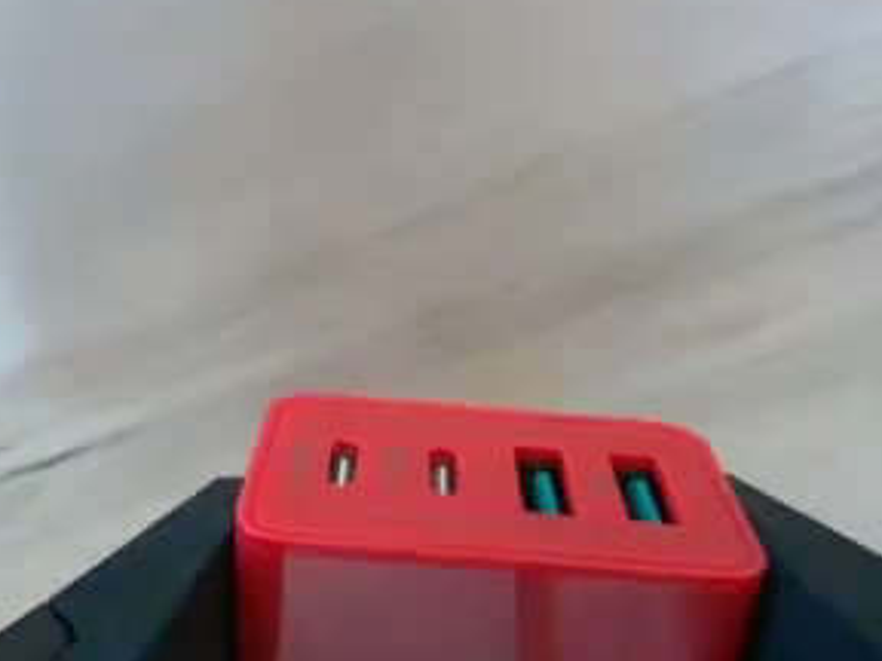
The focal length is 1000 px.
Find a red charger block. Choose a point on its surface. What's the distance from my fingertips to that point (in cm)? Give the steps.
Where the fingertips would meet: pixel (465, 544), depth ≈ 11.0 cm
Red charger block: pixel (500, 558), depth ≈ 8.1 cm
Ahead = object depth - fingertip depth = 8.1 - 11.0 = -2.9 cm
Right of the fingertips ≈ 0.0 cm
Down from the fingertips ≈ -0.4 cm
Total distance = √(ahead² + right² + down²) = √((-2.9)² + 0.0² + (-0.4)²) = 2.9 cm
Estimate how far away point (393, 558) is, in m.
0.081
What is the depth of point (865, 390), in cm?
14.7
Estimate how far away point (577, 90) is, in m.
0.134
